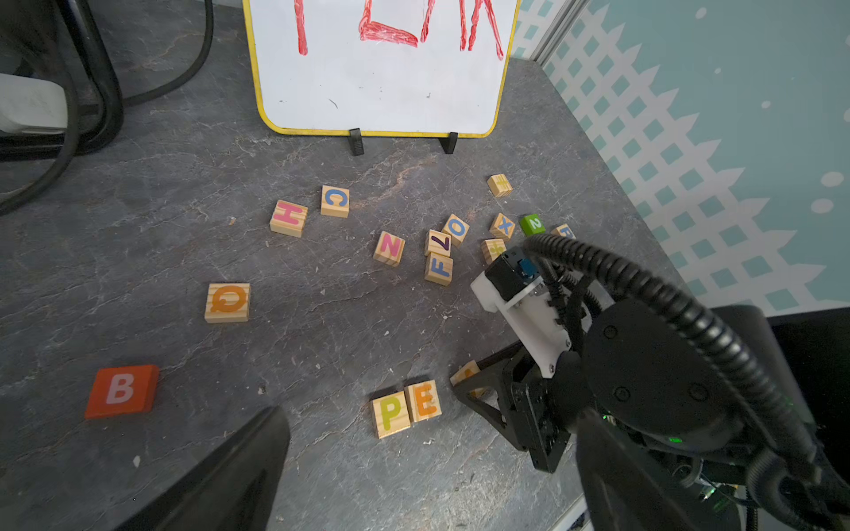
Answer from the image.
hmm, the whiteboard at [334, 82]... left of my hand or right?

Left, as far as I can tell.

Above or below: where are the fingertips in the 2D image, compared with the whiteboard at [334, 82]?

In the 2D image, the fingertips are below the whiteboard at [334, 82].

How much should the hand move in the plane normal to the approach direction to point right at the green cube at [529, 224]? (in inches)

In gripper coordinates, pointing the fingers straight at the green cube at [529, 224] calls for a shift of 6.0 in right and 2.9 in down.

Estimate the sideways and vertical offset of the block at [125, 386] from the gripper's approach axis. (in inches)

The in-plane displacement from the gripper axis to the block at [125, 386] amounts to 8.4 in left and 3.2 in down.

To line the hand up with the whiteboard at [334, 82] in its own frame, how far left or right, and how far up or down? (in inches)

Move the gripper 4.2 in left and 4.0 in up.

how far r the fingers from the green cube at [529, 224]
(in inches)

About 15.7 in.

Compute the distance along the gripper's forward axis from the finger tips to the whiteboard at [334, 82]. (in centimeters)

Still 32.8 cm.

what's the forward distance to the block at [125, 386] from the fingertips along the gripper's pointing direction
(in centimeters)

Looks like 8.6 cm.

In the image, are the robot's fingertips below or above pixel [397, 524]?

In the image, the robot's fingertips are above pixel [397, 524].

